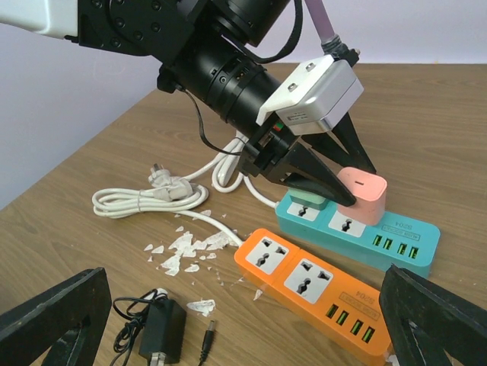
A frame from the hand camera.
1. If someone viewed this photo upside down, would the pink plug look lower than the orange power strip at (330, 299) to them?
Yes.
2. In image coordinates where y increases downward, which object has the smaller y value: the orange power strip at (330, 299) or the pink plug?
The pink plug.
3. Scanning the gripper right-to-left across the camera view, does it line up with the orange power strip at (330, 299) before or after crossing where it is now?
Before.
